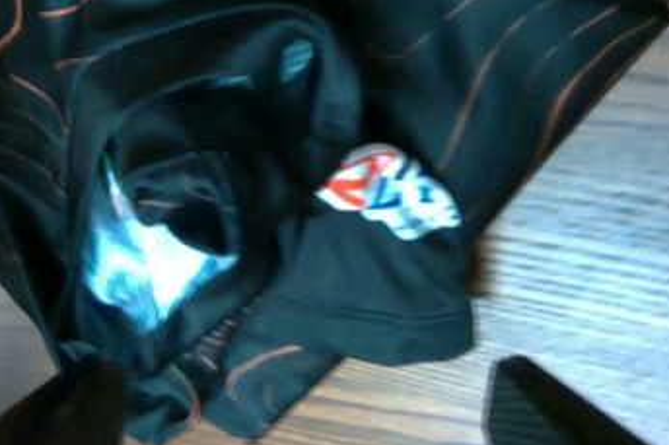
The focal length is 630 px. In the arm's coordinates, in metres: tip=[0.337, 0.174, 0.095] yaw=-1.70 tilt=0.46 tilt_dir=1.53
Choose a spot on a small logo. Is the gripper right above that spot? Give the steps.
Small logo: at (380, 187)
Spot straight below the gripper: (446, 168)
Gap right in the picture ≈ -0.016 m
Gap up in the picture ≈ -0.007 m
Picture right, in the arm's axes = (cos(yaw), sin(yaw)) = (cos(-1.70), sin(-1.70)) = (-0.129, -0.992)
Picture up, in the arm's axes = (-sin(yaw), cos(yaw)) = (0.992, -0.129)
Move = gap right * picture right + gap up * picture up = -0.016 * (-0.129, -0.992) + (-0.007) * (0.992, -0.129) = (-0.005, 0.017) m
New position = tip + move = (0.337, 0.174) + (-0.005, 0.017) = (0.332, 0.191) m
Distance to move = sqrt((-0.005)^2 + 0.017^2) = 0.018 m
Lined up (within 0.02 m)? 0.018 < 0.02, so yes
